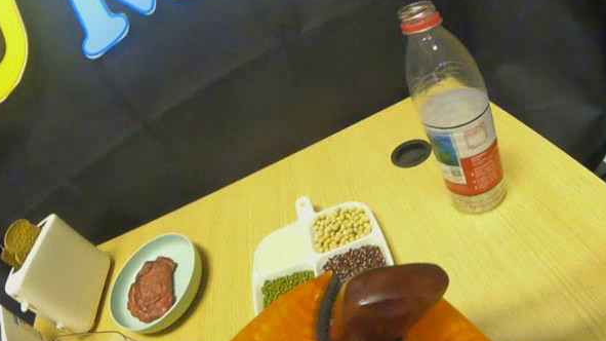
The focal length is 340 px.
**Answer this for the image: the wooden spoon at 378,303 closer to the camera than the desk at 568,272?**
yes

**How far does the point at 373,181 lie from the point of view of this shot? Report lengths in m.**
about 0.409 m

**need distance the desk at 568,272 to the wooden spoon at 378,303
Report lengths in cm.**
about 22.5 cm

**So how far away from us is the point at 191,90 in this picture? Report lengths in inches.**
about 20.8 in

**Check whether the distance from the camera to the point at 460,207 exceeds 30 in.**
no

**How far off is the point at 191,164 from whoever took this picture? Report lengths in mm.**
about 606 mm

